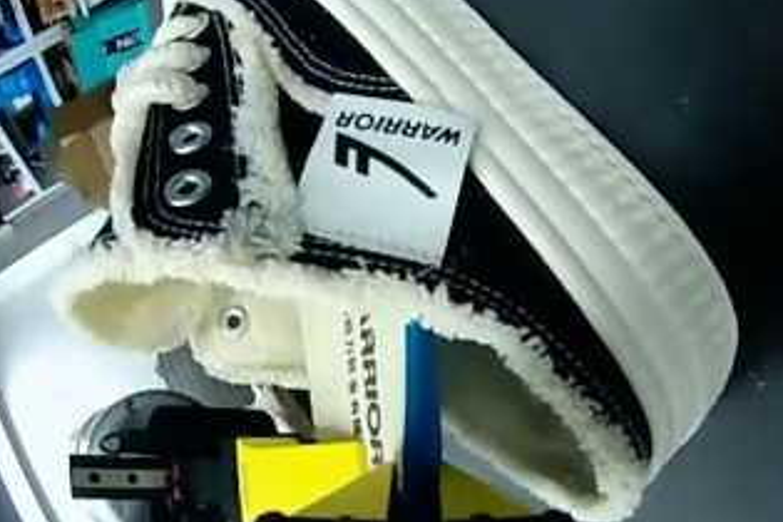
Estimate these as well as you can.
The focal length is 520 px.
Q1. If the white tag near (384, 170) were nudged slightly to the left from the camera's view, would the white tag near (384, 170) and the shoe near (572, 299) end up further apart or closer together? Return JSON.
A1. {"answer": "further apart"}

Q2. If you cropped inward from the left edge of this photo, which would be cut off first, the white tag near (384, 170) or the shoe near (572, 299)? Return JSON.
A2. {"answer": "the white tag"}

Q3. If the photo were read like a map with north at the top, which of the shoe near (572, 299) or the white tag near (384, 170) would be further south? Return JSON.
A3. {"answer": "the shoe"}

